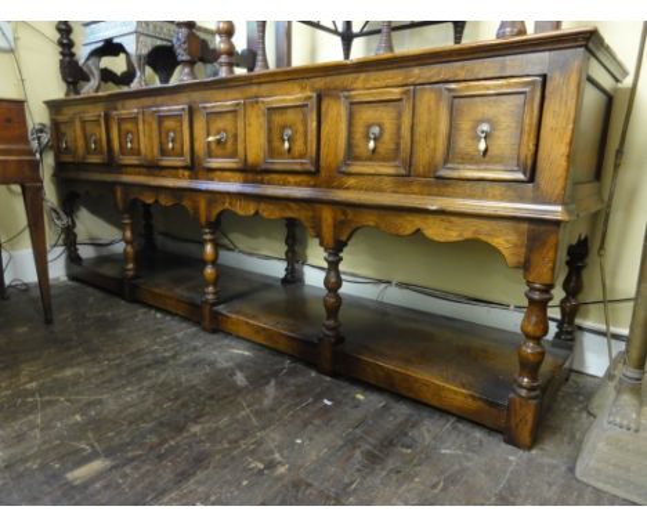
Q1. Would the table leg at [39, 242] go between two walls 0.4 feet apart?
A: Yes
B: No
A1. A

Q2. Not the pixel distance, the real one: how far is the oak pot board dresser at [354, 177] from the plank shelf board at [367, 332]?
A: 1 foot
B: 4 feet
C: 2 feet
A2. C

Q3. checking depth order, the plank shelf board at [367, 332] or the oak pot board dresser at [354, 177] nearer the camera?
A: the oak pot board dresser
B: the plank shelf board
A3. A

